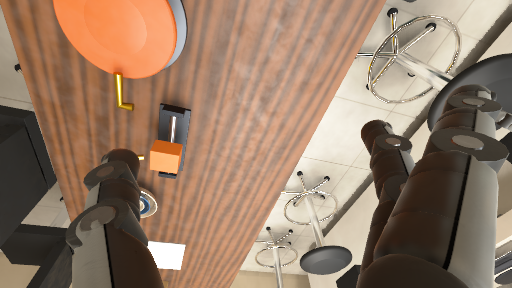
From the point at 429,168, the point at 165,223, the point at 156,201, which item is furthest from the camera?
the point at 165,223

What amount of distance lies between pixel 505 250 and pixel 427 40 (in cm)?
112.5

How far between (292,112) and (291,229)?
2.059 metres

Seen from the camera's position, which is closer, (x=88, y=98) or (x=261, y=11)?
(x=261, y=11)

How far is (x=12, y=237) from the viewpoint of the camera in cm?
140.7

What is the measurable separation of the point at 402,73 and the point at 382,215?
170.0 centimetres

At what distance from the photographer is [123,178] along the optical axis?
109mm

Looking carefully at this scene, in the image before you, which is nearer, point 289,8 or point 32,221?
point 289,8

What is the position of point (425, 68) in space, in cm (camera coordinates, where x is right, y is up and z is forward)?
(79.9, 35.6, 107.6)

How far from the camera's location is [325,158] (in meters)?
1.866

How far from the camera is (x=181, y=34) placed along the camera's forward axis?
0.555 m

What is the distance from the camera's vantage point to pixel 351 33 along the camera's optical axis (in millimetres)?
588

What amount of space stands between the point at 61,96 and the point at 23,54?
4.78 inches

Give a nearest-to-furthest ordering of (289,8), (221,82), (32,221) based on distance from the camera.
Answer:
(289,8), (221,82), (32,221)

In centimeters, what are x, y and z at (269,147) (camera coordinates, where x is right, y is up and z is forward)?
(4.8, -1.2, 80.6)

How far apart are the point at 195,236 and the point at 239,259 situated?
334 millimetres

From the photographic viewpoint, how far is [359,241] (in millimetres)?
1905

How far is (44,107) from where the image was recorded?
2.188ft

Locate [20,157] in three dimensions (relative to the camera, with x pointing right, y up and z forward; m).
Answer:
(-0.955, -0.055, 0.925)

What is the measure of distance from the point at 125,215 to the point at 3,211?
126.5 centimetres

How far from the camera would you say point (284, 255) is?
2.846 m

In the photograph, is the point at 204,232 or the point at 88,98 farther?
the point at 204,232

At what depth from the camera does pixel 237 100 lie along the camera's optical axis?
687mm
